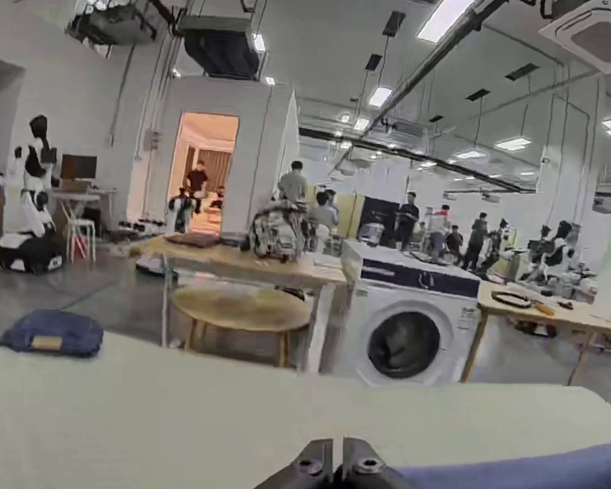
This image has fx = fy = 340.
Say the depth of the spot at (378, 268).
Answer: About 139 centimetres
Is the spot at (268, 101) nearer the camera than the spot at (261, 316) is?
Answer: No
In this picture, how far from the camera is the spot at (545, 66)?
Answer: About 578 centimetres
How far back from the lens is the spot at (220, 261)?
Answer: About 142 centimetres
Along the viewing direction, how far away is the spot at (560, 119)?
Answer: About 545 centimetres
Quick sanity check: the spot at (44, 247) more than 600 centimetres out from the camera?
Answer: No
